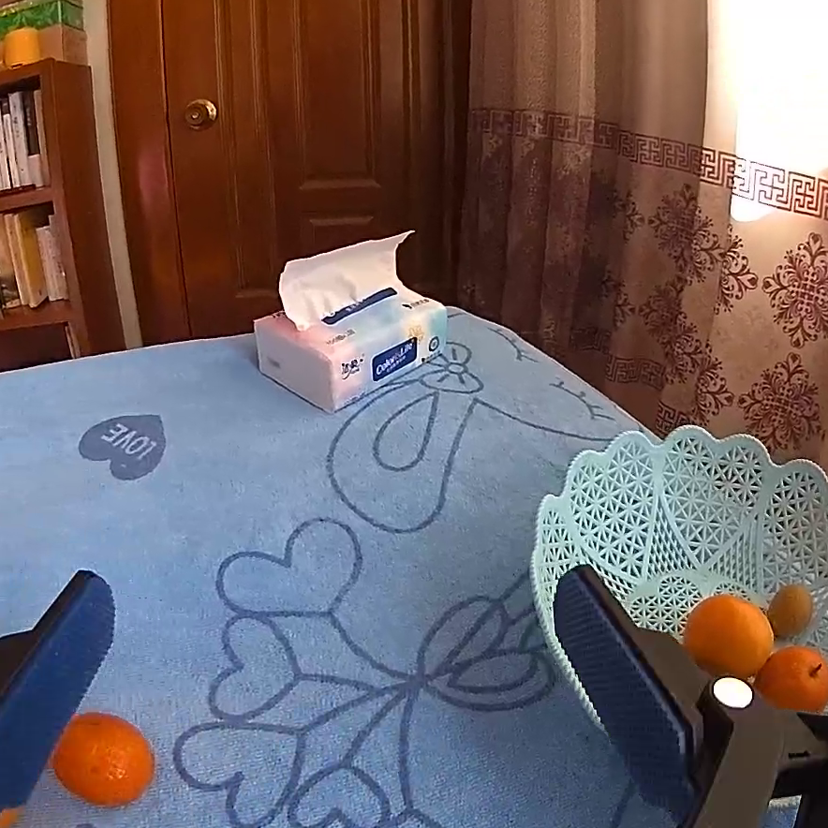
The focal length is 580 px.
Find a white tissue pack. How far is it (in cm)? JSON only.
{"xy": [351, 329], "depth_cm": 40.8}
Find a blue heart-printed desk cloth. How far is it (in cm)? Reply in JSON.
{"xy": [383, 810], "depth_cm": 17.4}
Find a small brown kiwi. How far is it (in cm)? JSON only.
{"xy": [789, 612], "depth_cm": 20.4}
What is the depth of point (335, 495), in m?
0.328
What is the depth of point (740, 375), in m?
0.605
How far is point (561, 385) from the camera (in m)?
0.434
